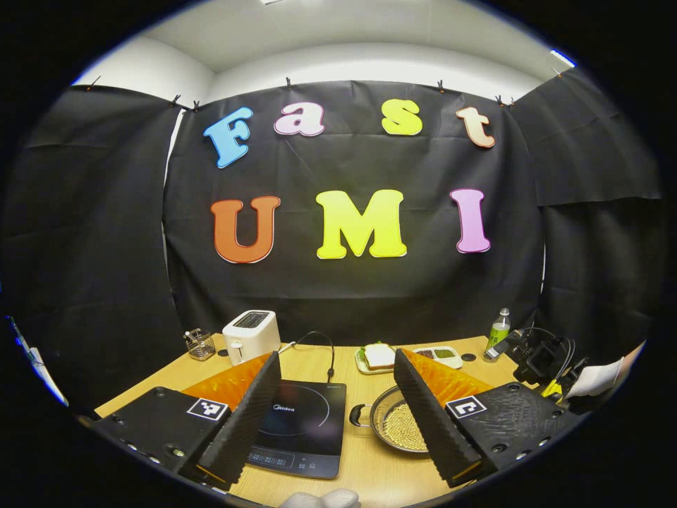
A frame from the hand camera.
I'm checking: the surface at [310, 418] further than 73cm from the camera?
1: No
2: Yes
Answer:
1
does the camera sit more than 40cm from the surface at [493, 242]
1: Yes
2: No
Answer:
1
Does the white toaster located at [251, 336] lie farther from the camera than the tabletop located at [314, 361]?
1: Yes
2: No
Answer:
2
